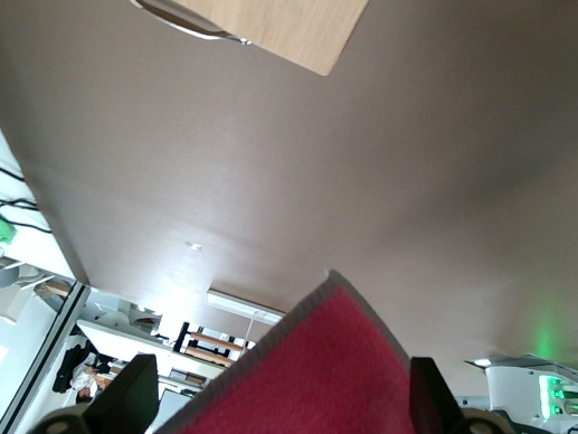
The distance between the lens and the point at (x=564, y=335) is 26.0 inches.
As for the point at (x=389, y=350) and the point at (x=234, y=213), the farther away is the point at (x=234, y=213).
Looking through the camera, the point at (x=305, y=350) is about 8.1 inches away.
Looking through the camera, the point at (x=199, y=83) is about 15.1 inches away.
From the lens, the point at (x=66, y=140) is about 21.4 inches away.
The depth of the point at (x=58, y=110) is 19.2 inches.
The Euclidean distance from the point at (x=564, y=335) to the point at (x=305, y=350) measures 25.1 inches.
